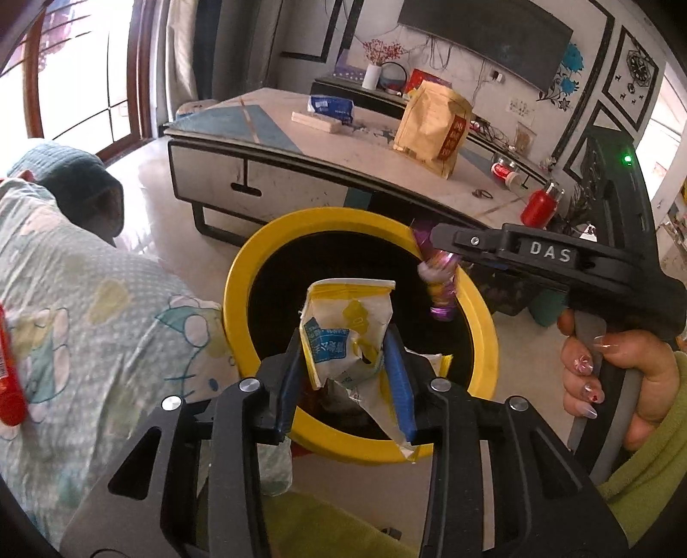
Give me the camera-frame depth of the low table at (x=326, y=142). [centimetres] That's 67.2 centimetres.
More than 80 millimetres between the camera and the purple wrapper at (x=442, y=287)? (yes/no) Yes
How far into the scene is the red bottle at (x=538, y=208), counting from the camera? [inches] 24.6 inches.
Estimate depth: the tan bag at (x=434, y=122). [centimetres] Close to 60.8 centimetres.
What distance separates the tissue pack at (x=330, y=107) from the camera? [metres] Estimated at 0.786 metres.
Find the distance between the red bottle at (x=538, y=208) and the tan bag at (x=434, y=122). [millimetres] About 406 millimetres.
